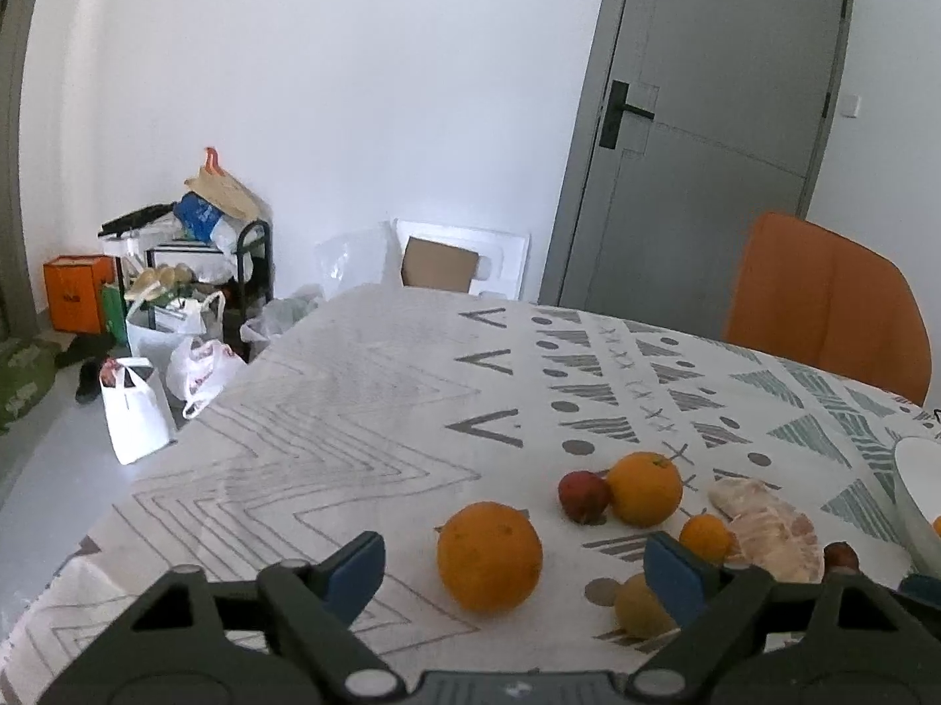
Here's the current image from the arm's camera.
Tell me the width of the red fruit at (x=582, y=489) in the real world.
2.5 centimeters
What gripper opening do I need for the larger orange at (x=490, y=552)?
4.0 centimeters
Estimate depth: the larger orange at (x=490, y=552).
17.4 centimeters
